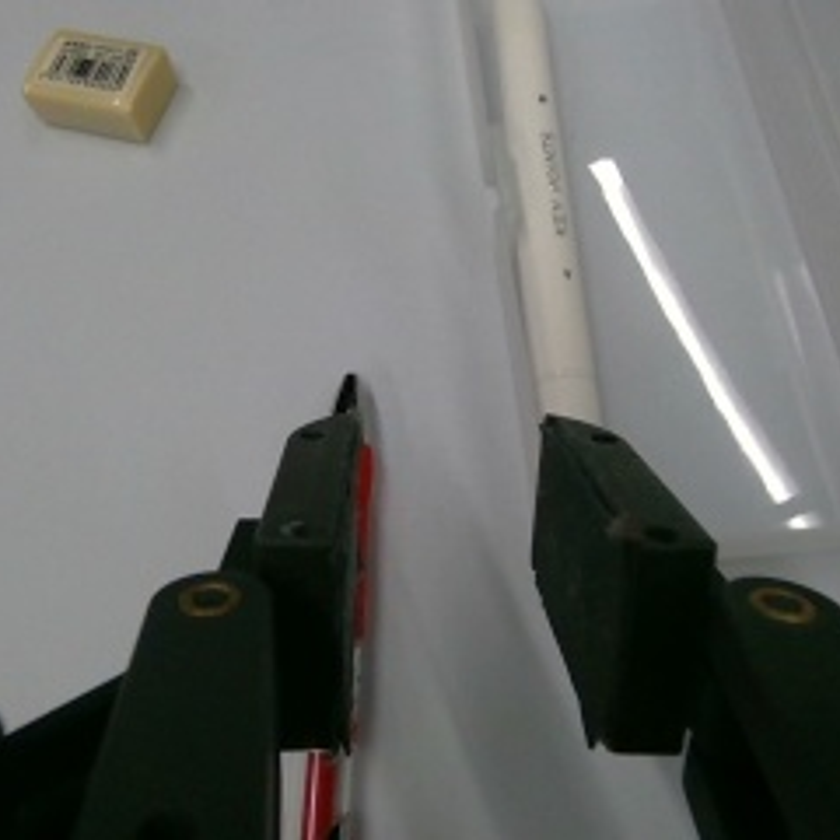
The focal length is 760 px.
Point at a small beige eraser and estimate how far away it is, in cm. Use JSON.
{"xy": [99, 82], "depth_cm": 19.2}
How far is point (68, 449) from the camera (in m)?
0.170
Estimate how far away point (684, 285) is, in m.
0.169
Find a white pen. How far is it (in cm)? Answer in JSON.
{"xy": [551, 295], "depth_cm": 15.6}
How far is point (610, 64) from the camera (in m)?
0.194
